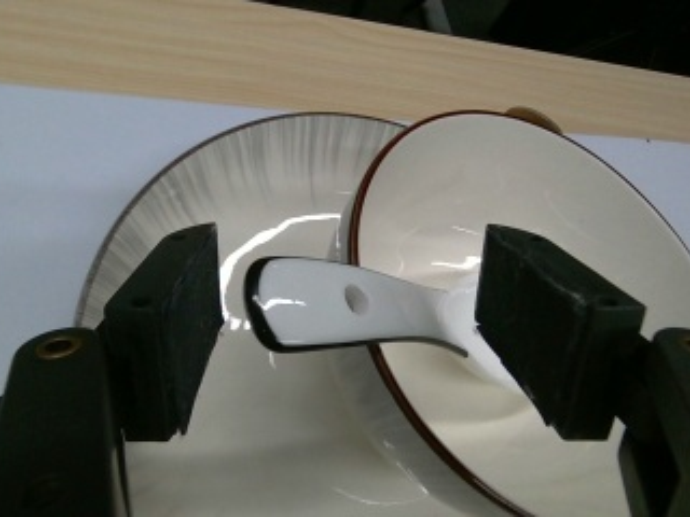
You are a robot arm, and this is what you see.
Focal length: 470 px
Could you check which is nearer to the camera, the spot at pixel (259, 222) or the white ceramic spoon near (352, 309)?
=> the white ceramic spoon near (352, 309)
depth from camera for the spot at pixel (231, 80)
Measure in inches.
=> 9.5 inches
Out of the spot at pixel (180, 449) and the grey-rimmed plate near (229, 184), which is closer in?
=> the spot at pixel (180, 449)
The spot at pixel (190, 134) vs the spot at pixel (302, 360), which is nearer the lens?
=> the spot at pixel (302, 360)
Please tell me the depth of the spot at pixel (65, 350) as seen from the camera. Measure in inches.
=> 2.6 inches
Depth estimate for the spot at pixel (451, 397), please. Measure in inches.
=> 6.7 inches
